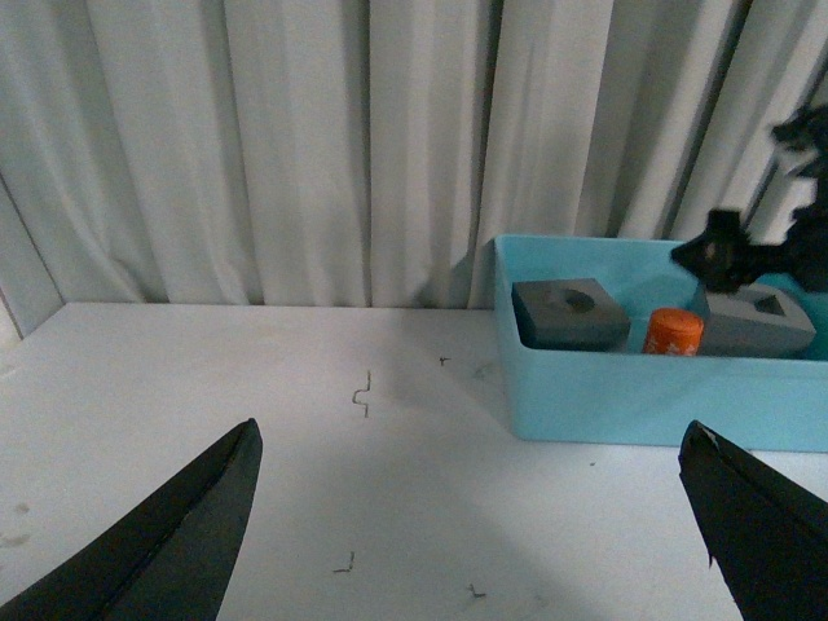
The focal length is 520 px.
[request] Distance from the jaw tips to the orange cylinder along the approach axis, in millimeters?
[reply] 305 millimeters
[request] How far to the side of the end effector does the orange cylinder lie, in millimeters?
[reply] right 220 millimeters
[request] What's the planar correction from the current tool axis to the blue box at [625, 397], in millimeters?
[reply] right 165 millimeters, down 199 millimeters
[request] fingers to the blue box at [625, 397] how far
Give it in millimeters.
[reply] 363 millimeters
